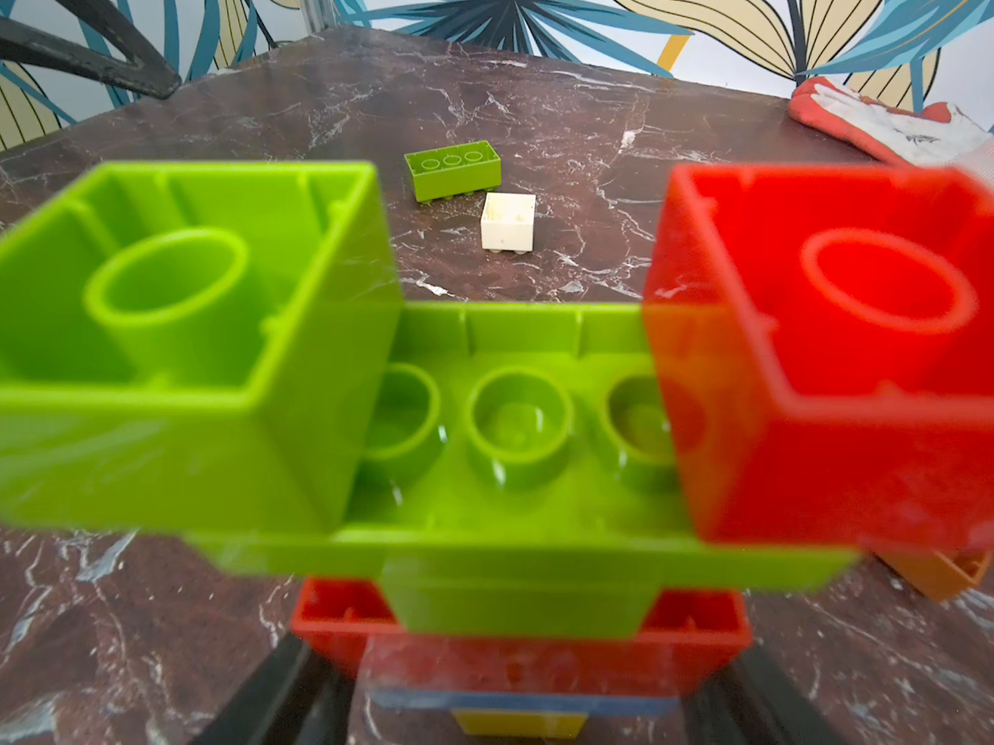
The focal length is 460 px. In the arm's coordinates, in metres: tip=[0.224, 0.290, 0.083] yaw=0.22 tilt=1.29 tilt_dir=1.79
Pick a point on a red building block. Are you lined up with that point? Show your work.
Red building block: pixel (695, 633)
Spot straight below the gripper: (516, 683)
Gap right in the image ≈ 0.028 m
Gap up in the image ≈ -0.012 m, after correcting for the viewing angle (in raw pixels, the point is above the landing spot)
Image right, in the arm's axes = (cos(yaw), sin(yaw)) = (cos(0.22), sin(0.22)) = (0.976, 0.218)
Image up, in the arm's axes = (-sin(yaw), cos(yaw)) = (-0.218, 0.976)
Move = gap right · image right + gap up · image up = 0.028 · (0.976, 0.218) + (-0.012) · (-0.218, 0.976) = (0.030, -0.006) m
New position = tip + move = (0.224, 0.290) + (0.030, -0.006) = (0.254, 0.284) m
Distance to move = √(0.030² + (-0.006)²) = 0.031 m
Lined up (within 0.02 m)? 0.031 ≥ 0.02, so no
